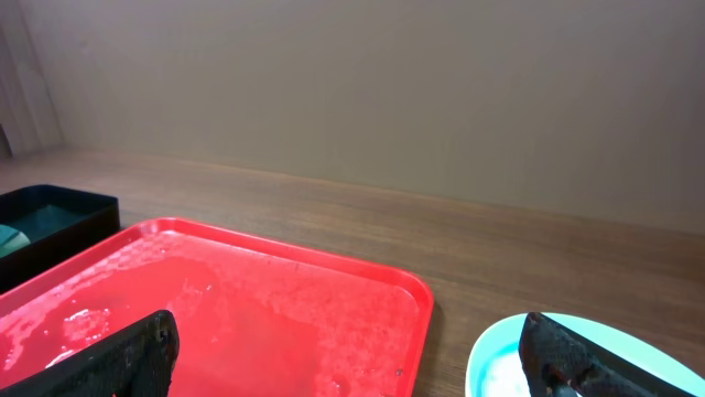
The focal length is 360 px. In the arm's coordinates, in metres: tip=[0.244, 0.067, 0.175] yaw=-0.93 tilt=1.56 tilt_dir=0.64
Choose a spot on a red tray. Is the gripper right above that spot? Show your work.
Red tray: at (302, 319)
Going straight down, the gripper lands: below the image
Offset right in the image ≈ -0.045 m
Offset up in the image ≈ 0.196 m
Image right, in the arm's axes = (cos(yaw), sin(yaw)) = (cos(-0.93), sin(-0.93)) = (0.598, -0.802)
Image up, in the arm's axes = (-sin(yaw), cos(yaw)) = (0.802, 0.598)
Move = offset right · image right + offset up · image up = -0.045 · (0.598, -0.802) + 0.196 · (0.802, 0.598) = (0.130, 0.153) m
New position = tip + move = (0.244, 0.067) + (0.130, 0.153) = (0.374, 0.220) m
Length of the move = √(0.130² + 0.153²) = 0.201 m
Lined up (within 0.02 m)? 0.201 ≥ 0.02, so no
